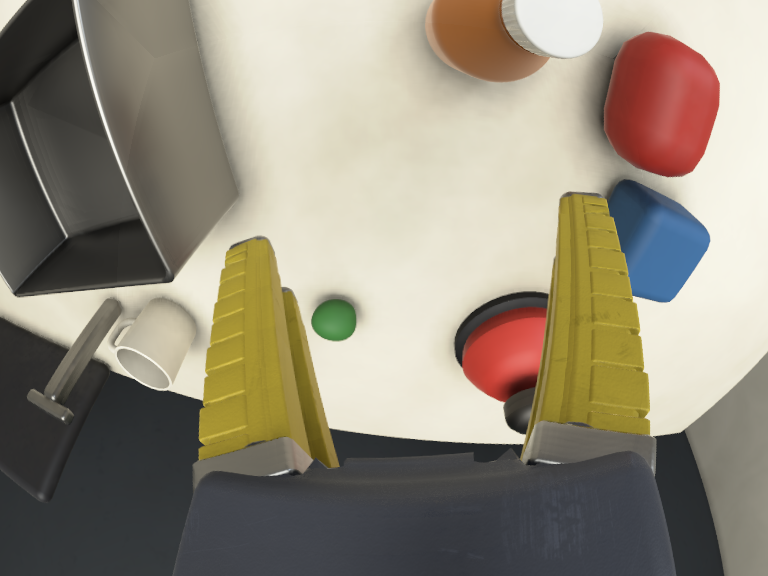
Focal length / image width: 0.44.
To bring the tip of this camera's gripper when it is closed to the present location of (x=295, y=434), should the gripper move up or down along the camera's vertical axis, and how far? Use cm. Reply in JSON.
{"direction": "down", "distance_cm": 4.8}

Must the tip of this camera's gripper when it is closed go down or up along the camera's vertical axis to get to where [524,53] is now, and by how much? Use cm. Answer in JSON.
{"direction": "up", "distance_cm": 8.3}

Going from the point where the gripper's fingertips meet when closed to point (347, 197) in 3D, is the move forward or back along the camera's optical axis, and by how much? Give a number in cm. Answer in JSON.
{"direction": "forward", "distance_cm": 13.5}

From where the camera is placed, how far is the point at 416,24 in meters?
0.19

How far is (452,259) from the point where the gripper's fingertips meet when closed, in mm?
179

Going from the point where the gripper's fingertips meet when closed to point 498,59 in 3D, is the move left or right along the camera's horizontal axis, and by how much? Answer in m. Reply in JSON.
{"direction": "right", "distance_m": 0.038}

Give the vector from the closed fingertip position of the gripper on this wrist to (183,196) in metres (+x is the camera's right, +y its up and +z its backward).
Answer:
(-0.151, 0.047, -0.053)

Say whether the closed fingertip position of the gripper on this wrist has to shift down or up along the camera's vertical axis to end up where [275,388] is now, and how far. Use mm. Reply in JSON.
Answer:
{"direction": "down", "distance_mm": 40}

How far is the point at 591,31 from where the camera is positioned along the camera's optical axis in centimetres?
7.2

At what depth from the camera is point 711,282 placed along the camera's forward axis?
0.31 metres

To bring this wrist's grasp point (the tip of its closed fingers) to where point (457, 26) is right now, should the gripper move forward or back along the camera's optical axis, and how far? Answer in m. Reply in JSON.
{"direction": "back", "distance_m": 0.024}

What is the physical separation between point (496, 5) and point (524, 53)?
2.5 cm

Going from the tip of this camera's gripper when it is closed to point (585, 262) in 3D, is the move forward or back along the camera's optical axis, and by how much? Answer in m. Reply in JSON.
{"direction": "back", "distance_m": 0.059}

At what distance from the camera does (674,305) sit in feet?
1.10

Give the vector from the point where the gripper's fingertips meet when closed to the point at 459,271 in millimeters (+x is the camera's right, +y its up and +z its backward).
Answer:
(59, 1, -180)

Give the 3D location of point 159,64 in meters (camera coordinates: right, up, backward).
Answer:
(-0.146, 0.146, -0.153)

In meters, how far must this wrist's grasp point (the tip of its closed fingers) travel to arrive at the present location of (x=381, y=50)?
0.16

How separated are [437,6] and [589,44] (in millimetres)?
91

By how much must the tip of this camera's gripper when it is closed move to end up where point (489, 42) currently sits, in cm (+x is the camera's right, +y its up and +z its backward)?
(3.1, 8.9, 3.2)

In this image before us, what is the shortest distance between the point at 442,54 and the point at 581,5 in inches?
4.13
